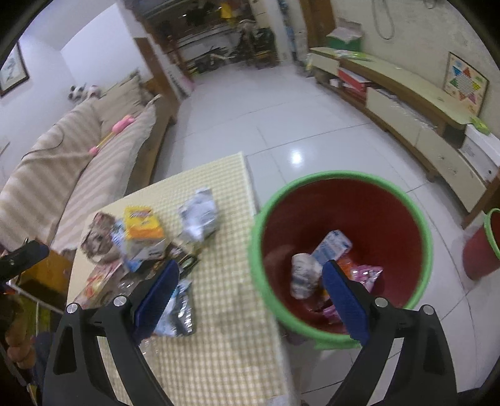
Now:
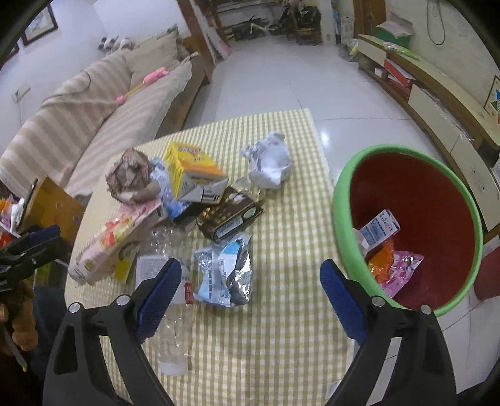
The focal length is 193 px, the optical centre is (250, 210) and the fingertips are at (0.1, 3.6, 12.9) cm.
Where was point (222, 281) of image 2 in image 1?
[169, 318]
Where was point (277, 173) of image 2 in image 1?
[199, 229]
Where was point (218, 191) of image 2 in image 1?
[161, 249]
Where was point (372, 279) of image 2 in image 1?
[285, 311]
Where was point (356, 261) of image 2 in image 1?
[268, 298]
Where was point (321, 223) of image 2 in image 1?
[246, 265]
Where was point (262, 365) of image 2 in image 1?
[211, 382]
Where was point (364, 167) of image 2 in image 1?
[285, 205]
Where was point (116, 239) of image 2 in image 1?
[94, 292]
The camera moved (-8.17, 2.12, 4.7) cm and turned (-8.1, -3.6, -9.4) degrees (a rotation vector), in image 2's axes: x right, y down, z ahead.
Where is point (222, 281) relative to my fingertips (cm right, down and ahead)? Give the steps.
Same point in image 1: (169, 318)
Lens distortion: too large to triangulate
Depth ≈ 17.1 cm
Right of the camera ≈ -2.6 cm
Down from the camera ≈ 6.6 cm
Offset = (right, down, depth) - fingertips = (-2.6, 6.6, 17.1) - (0.1, 3.6, 12.9) = (-2.7, 3.0, 4.2) cm
Between the fingers? no
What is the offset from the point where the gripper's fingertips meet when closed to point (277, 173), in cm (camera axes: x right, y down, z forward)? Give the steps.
Same point in image 1: (199, 229)
Lens distortion: small
With the camera's turn undone = (199, 229) rotated by (8.1, 3.6, 9.4) degrees = (212, 194)
Shift in x = 212 - 277 = -65 px
Pixels from centre = 212 - 250 = -38 px
Depth = (focal length × move right - pixels from centre × move ahead) / shift = (193 × (-8.17) - (-38) × 4.7) / (-65) = (-1576.81 - (-178.6)) / (-65) = -1398.21 / (-65) = 21.5 cm
Right of the camera = (x - centre x) × depth / focal length = (277 - 250) × 21.5 / 193 = 3.0 cm
Down from the camera = (y - centre y) × depth / focal length = (173 - 210) × 21.5 / 193 = -4.1 cm
Offset = (right, down, depth) - fingertips = (3.0, -4.1, 21.5) - (0.1, 3.6, 12.9) = (2.9, -7.7, 8.6) cm
Between the fingers? no
